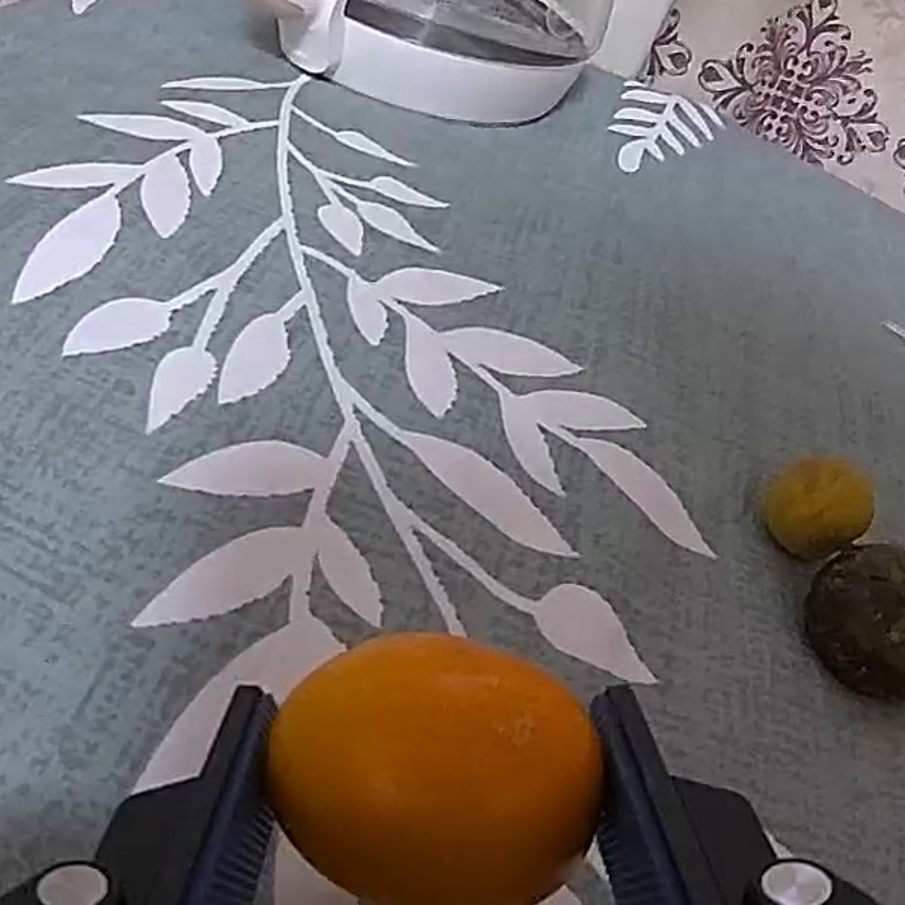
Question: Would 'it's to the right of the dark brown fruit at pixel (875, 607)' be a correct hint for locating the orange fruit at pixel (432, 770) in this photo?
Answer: no

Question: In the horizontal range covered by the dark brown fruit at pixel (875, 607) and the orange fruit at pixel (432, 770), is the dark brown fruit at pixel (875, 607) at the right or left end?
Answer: right

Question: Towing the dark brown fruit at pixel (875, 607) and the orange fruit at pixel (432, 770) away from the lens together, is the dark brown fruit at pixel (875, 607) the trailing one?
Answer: no

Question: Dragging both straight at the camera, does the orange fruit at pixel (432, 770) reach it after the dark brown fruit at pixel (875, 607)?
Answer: no

